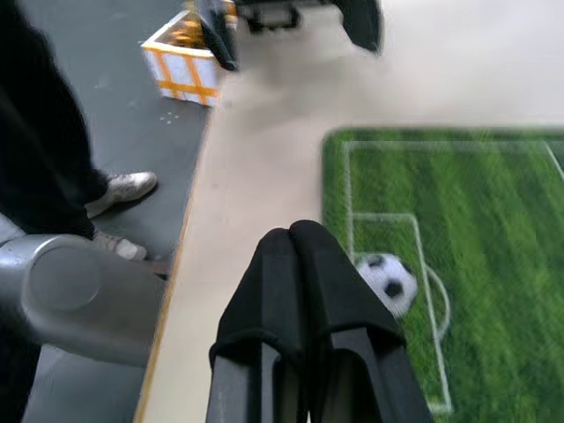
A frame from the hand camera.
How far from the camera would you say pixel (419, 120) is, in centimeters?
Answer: 21.0 centimeters.
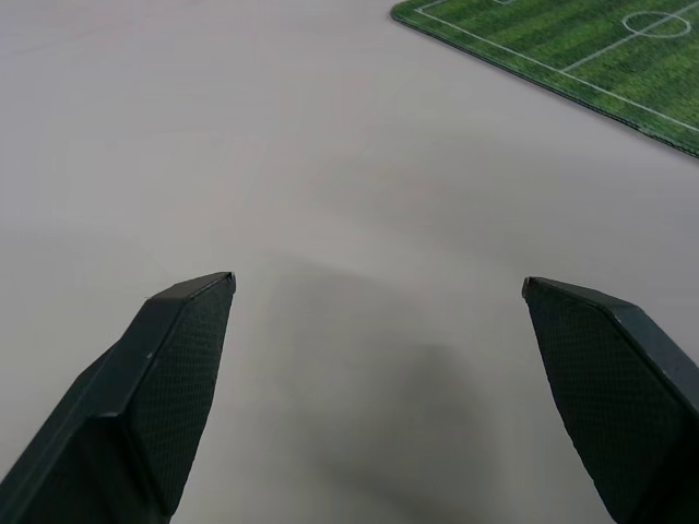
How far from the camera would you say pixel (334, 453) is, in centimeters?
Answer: 9.6 centimeters.
